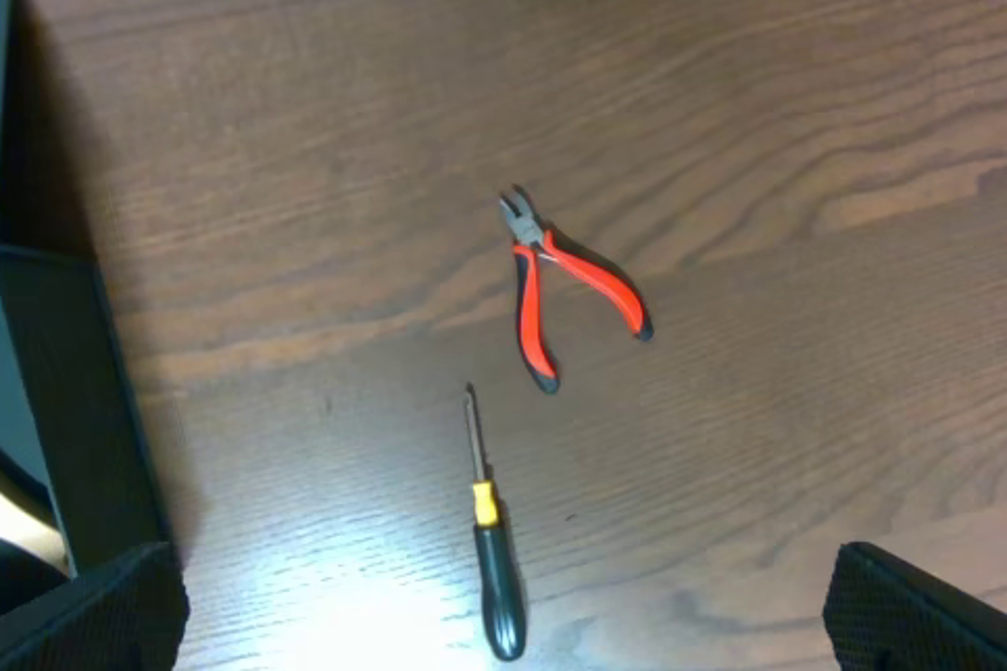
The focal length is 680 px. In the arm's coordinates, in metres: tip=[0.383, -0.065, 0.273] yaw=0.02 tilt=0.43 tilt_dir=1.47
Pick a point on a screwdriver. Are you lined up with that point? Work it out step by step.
Screwdriver: at (503, 597)
Where the gripper would land: (475, 413)
Error right in the image ≈ 0.015 m
Error up in the image ≈ -0.099 m
Image right, in the arm's axes = (cos(yaw), sin(yaw)) = (cos(0.02), sin(0.02)) = (1.000, 0.020)
Image up, in the arm's axes = (-sin(yaw), cos(yaw)) = (-0.020, 1.000)
Move = error right × image right + error up × image up = 0.015 × (1.000, 0.020) + (-0.099) × (-0.020, 1.000) = (0.017, -0.099) m
Target = tip + move = (0.383, -0.065) + (0.017, -0.099) = (0.400, -0.164) m
Distance to move = √(0.017² + (-0.099)²) = 0.100 m
Lined up (within 0.02 m)? 0.100 ≥ 0.02, so no
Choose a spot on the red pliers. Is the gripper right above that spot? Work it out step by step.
Red pliers: at (536, 236)
Where the gripper would land: (475, 413)
Error right in the image ≈ 0.032 m
Error up in the image ≈ 0.097 m
Image right, in the arm's axes = (cos(yaw), sin(yaw)) = (cos(0.02), sin(0.02)) = (1.000, 0.020)
Image up, in the arm's axes = (-sin(yaw), cos(yaw)) = (-0.020, 1.000)
Move = error right × image right + error up × image up = 0.032 × (1.000, 0.020) + 0.097 × (-0.020, 1.000) = (0.030, 0.098) m
Target = tip + move = (0.383, -0.065) + (0.030, 0.098) = (0.413, 0.033) m
Distance to move = √(0.030² + 0.098²) = 0.102 m
Lined up (within 0.02 m)? 0.102 ≥ 0.02, so no
